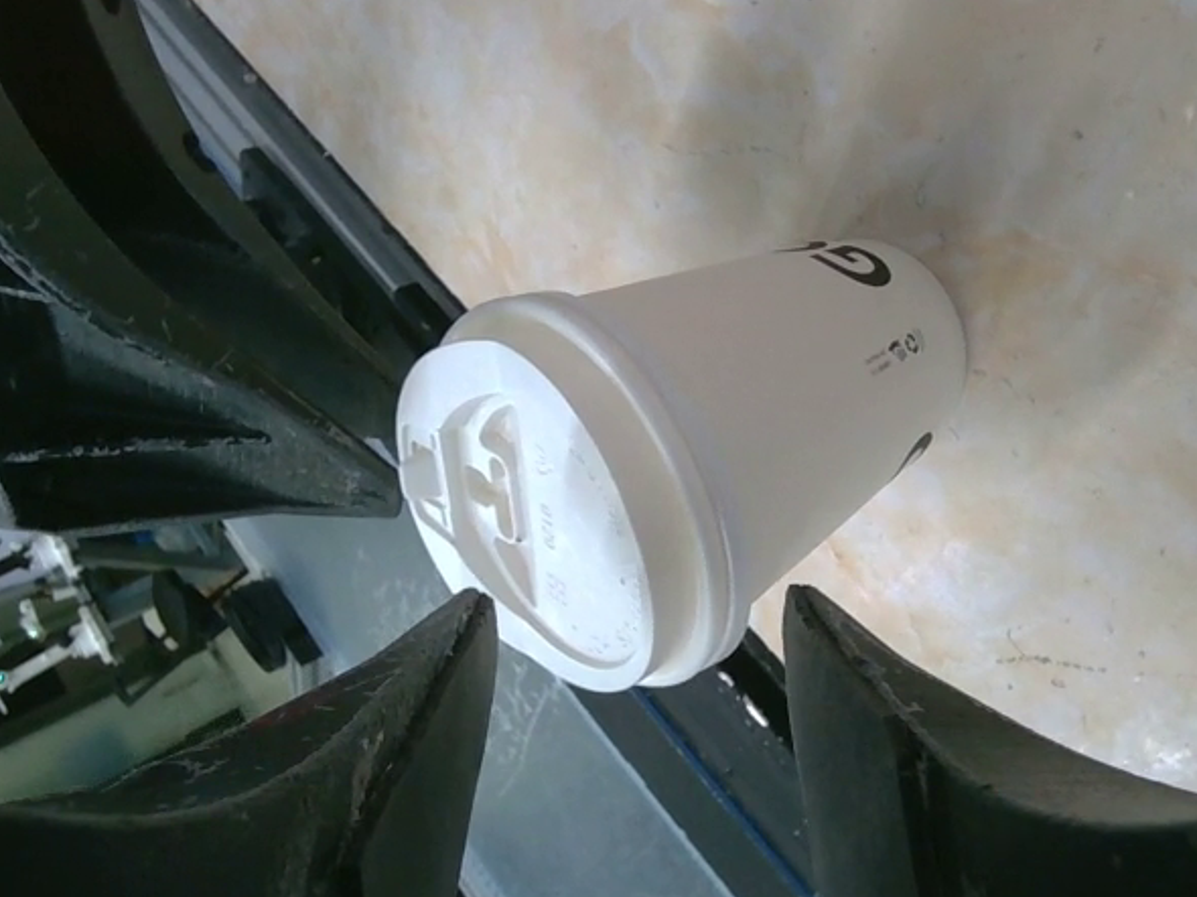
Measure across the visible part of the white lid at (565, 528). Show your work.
True size ≈ 7.9 cm
Edge pixels: (438, 348), (674, 681)
Size in the image = sqrt((674 - 438)^2 + (681 - 348)^2) = 408 px
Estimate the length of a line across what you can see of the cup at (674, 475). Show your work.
True size ≈ 12.9 cm
Edge pixels: (417, 522), (942, 427)
Size in the image = sqrt((942 - 417)^2 + (522 - 427)^2) = 534 px
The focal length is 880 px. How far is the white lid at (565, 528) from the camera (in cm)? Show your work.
Distance = focal length * true size / size in the image = 880 * 7.9 / 408 = 17.0 cm
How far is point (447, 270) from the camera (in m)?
0.404
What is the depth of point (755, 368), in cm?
16.9
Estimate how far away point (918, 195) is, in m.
0.218
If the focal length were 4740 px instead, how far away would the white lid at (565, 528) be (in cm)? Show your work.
Distance = focal length * true size / size in the image = 4740 * 7.9 / 408 = 91.8 cm
